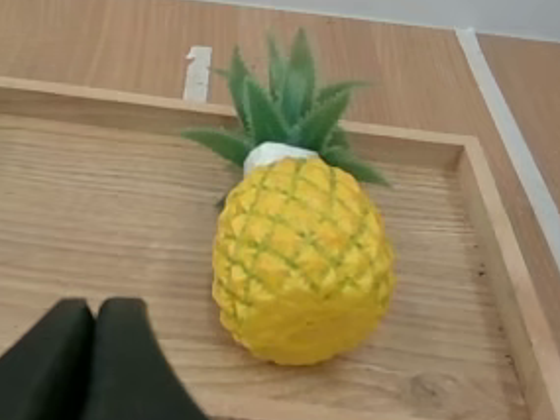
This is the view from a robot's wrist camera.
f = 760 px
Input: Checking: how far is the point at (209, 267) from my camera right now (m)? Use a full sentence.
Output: In camera coordinates, the point at (209, 267) has a depth of 0.288m.
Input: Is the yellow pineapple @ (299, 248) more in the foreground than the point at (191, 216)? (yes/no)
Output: yes
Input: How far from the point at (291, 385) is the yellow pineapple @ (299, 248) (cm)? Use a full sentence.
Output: The estimated distance from the point at (291, 385) to the yellow pineapple @ (299, 248) is 5.5cm.
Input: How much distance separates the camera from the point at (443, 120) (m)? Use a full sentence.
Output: Looking through the camera, the point at (443, 120) is about 0.405m away.
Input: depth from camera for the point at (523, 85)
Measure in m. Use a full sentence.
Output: The depth of the point at (523, 85) is 0.447m.
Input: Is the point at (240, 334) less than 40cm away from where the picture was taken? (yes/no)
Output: yes
